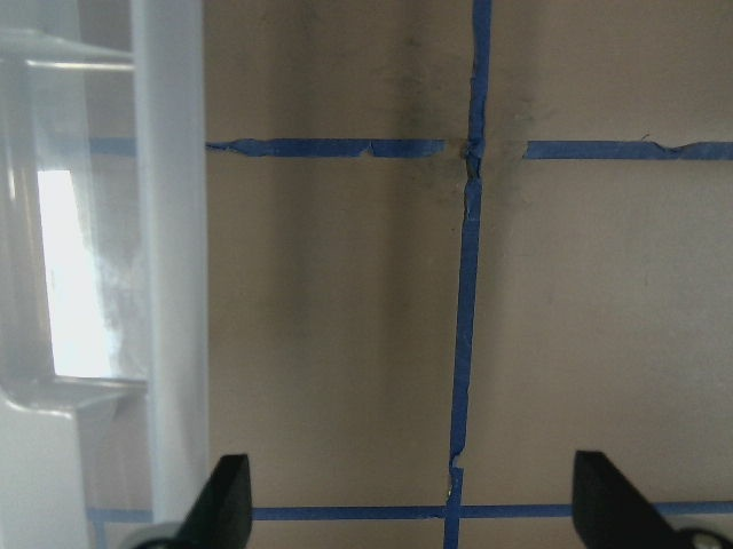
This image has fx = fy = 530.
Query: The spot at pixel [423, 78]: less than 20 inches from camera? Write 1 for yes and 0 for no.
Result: 1
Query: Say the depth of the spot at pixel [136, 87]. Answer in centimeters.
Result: About 28.6 centimeters
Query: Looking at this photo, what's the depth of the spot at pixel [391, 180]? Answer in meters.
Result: About 0.302 meters
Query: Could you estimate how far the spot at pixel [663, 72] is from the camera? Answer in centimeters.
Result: About 29.0 centimeters
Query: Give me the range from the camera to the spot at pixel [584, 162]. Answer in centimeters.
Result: About 30.2 centimeters
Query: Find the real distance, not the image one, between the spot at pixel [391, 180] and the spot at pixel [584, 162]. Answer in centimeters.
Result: About 11.1 centimeters
